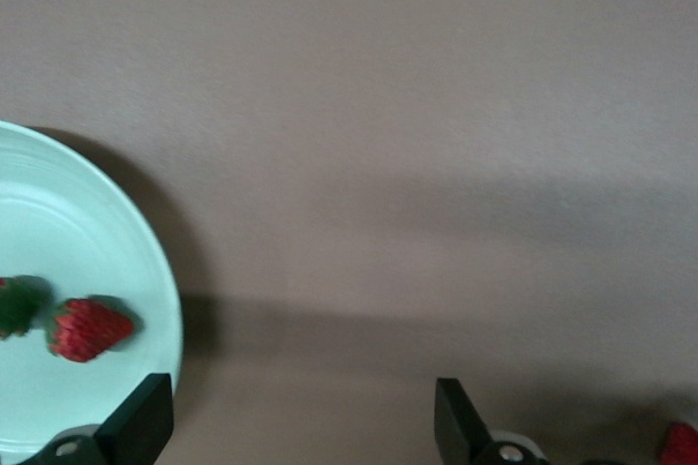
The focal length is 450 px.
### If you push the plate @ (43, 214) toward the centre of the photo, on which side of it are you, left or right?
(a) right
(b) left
(b)

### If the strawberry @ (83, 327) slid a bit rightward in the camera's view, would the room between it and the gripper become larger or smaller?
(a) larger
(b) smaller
(b)

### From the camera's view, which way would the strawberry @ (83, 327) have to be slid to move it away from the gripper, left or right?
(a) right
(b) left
(b)

